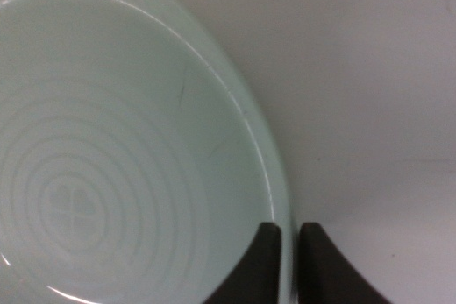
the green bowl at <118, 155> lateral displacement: 63mm left
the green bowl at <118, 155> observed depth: 151mm
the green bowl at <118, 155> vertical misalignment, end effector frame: 15mm up
